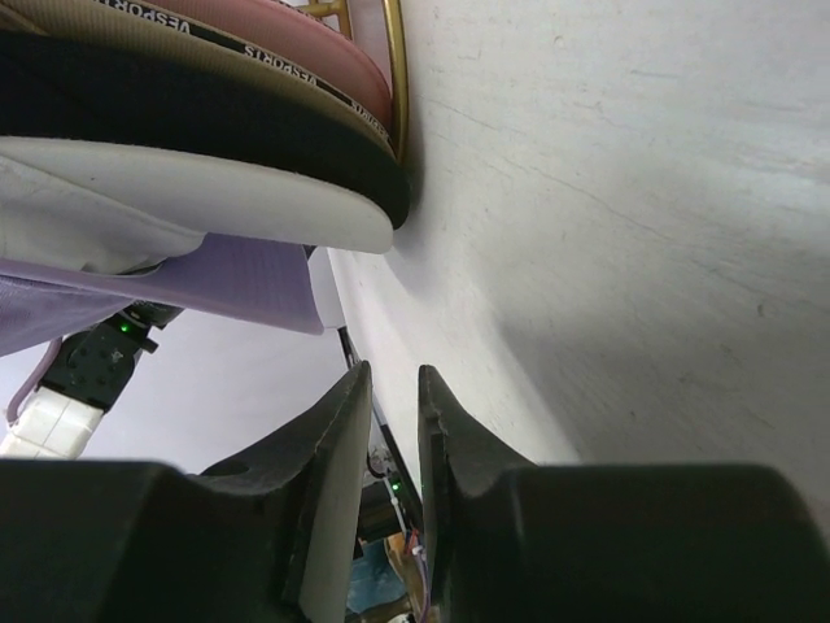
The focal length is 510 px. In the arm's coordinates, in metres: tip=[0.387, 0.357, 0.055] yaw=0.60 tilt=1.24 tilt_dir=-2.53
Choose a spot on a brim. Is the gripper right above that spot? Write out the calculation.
Brim: pixel (237, 278)
Going straight down, the gripper lands at: (503, 345)
Offset right in the image ≈ -0.067 m
Offset up in the image ≈ -0.013 m, after correcting for the viewing angle (in raw pixels, the point is above the landing spot)
Image right, in the arm's axes = (cos(yaw), sin(yaw)) = (cos(0.60), sin(0.60)) = (0.825, 0.565)
Image up, in the arm's axes = (-sin(yaw), cos(yaw)) = (-0.565, 0.825)
Move = offset right × image right + offset up × image up = -0.067 × (0.825, 0.565) + (-0.013) × (-0.565, 0.825) = (-0.048, -0.049) m
Target = tip + move = (0.387, 0.357) + (-0.048, -0.049) = (0.339, 0.308) m
Distance to move = √((-0.048)² + (-0.049)²) = 0.069 m
Lined up (within 0.02 m)? 0.069 ≥ 0.02, so no
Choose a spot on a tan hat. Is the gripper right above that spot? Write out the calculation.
Tan hat: pixel (122, 25)
Going straight down, the gripper lands at: (503, 345)
Offset right in the image ≈ -0.068 m
Offset up in the image ≈ 0.076 m
Image right, in the arm's axes = (cos(yaw), sin(yaw)) = (cos(0.60), sin(0.60)) = (0.825, 0.565)
Image up, in the arm's axes = (-sin(yaw), cos(yaw)) = (-0.565, 0.825)
Move = offset right × image right + offset up × image up = -0.068 × (0.825, 0.565) + 0.076 × (-0.565, 0.825) = (-0.099, 0.024) m
Target = tip + move = (0.387, 0.357) + (-0.099, 0.024) = (0.288, 0.381) m
Distance to move = √((-0.099)² + 0.024²) = 0.102 m
Lined up (within 0.02 m)? 0.102 ≥ 0.02, so no
